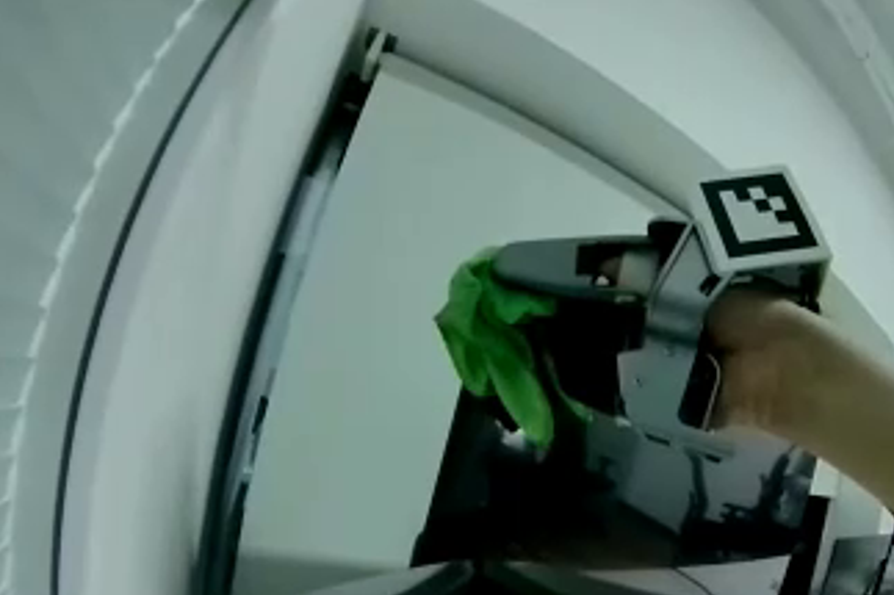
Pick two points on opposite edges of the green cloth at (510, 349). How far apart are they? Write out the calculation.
Actual size: about 14.0 cm
Endpoints: (474, 259), (549, 443)
Size in pixels = sqrt((549 - 474)^2 + (443 - 259)^2) = 199 px
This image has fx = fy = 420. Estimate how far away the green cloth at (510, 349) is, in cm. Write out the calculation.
Distance = focal length * actual size / size in pixels = 420 * 14.0 / 199 = 29.5 cm
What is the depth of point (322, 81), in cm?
54.9
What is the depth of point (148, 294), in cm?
21.7
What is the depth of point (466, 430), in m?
0.676
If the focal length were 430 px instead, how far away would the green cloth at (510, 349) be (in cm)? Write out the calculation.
Distance = focal length * actual size / size in pixels = 430 * 14.0 / 199 = 30.3 cm
